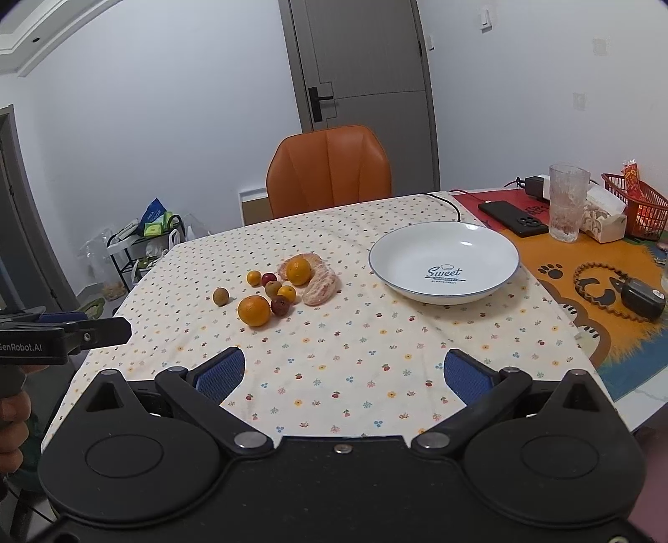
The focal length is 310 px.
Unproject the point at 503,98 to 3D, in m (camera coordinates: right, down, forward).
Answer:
(0.657, -0.731, 1.006)

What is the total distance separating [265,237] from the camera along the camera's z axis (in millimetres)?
647

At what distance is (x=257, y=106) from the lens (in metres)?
1.732

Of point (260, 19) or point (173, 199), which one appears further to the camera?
point (173, 199)

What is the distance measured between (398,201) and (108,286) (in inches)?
100.25

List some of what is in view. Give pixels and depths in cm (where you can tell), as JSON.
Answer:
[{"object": "phone", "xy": [516, 218], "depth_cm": 52.6}, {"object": "empty white plate", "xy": [480, 288]}, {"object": "orange chair", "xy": [330, 169], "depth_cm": 116.6}, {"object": "brown longan", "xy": [220, 297], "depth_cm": 43.7}, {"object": "red basket", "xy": [637, 205]}, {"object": "dark case", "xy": [643, 299]}]

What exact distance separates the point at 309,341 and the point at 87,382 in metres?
0.343

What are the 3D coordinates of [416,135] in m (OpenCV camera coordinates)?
(0.492, -0.940, 1.906)

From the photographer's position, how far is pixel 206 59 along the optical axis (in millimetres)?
1513

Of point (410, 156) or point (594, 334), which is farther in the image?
point (410, 156)

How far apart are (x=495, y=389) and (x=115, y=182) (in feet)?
8.474

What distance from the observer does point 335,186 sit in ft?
3.883

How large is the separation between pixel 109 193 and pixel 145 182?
1.235 ft

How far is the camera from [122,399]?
6.1 cm

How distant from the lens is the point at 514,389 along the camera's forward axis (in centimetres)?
7.5

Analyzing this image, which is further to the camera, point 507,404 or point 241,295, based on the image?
point 241,295

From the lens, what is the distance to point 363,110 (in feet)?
5.902

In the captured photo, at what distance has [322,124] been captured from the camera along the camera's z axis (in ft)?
5.983
